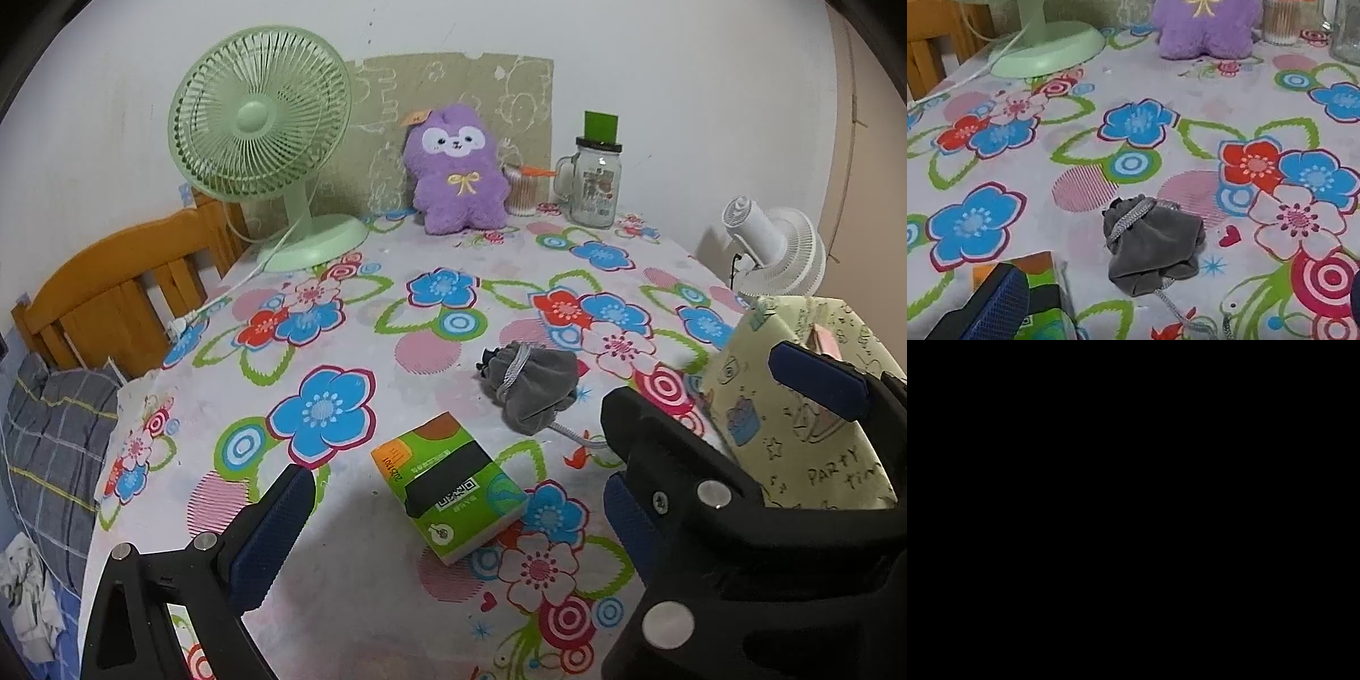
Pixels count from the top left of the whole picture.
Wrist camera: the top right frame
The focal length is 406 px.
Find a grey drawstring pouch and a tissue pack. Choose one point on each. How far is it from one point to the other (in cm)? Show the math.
Grey drawstring pouch: pixel (1153, 244), depth ~ 22.1 cm
Tissue pack: pixel (1041, 284), depth ~ 20.6 cm
Offset in the image plane ~ 6.5 cm
Depth offset = 22.1 - 20.6 = 1.5 cm
Distance = sqrt(offset in the image plane**2 + depth offset**2) = sqrt(6.5**2 + 1.5**2) = 6.7 cm
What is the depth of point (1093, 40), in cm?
53.0
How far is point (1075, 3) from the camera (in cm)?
61.0
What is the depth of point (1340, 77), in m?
0.456
